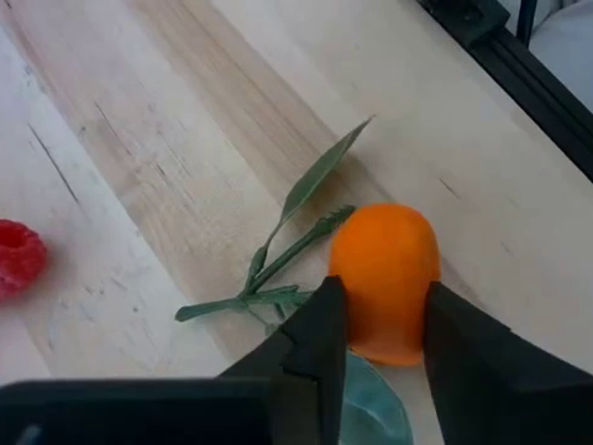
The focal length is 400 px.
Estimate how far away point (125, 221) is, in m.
0.14
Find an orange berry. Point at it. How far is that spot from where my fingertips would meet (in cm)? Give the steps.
Where the fingertips would meet: pixel (382, 296), depth ≈ 11.0 cm
Orange berry: pixel (384, 261), depth ≈ 9.8 cm
Forward = object depth − fingertip depth = 9.8 − 11.0 = -1.2 cm
Right of the fingertips ≈ -0.1 cm
Down from the fingertips ≈ -1.0 cm
Total distance = √(forward² + right² + down²) = √((-1.2)² + (-0.1)² + (-1.0)²) = 1.6 cm
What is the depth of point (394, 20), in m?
0.16
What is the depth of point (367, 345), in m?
0.10
